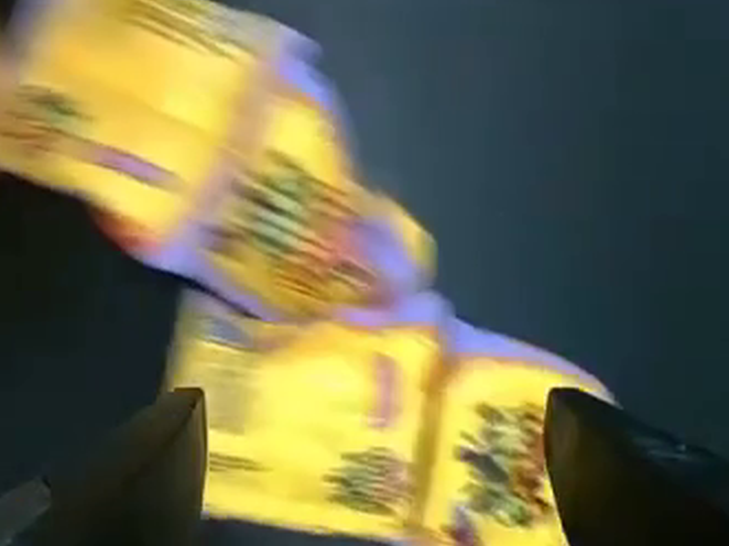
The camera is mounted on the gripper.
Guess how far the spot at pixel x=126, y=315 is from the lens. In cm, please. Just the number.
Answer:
21.0
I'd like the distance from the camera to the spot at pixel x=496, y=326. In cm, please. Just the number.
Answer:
23.1
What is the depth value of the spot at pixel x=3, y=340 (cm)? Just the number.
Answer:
20.2
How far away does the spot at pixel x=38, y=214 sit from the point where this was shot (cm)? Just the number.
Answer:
20.9
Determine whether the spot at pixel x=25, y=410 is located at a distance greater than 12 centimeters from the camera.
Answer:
Yes.
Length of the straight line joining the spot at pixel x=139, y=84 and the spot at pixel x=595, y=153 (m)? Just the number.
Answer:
0.149
